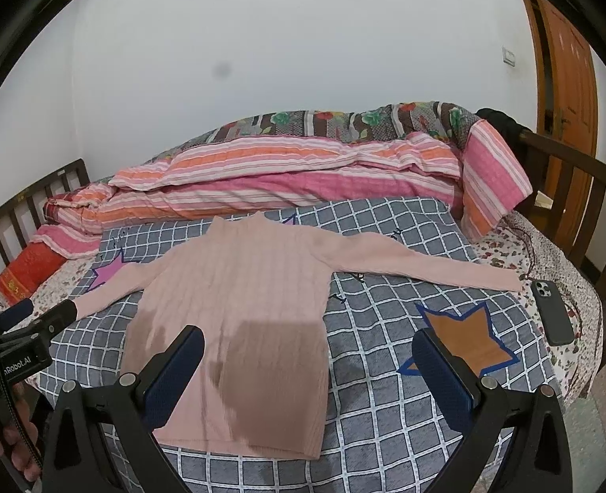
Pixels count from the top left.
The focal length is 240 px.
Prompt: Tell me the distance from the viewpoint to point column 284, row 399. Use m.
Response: 0.236m.

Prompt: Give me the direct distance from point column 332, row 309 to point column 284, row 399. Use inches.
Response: 5.9in.

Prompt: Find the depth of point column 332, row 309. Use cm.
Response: 34.6cm.

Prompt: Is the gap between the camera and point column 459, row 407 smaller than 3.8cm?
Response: No.

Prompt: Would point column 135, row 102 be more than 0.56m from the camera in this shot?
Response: Yes.

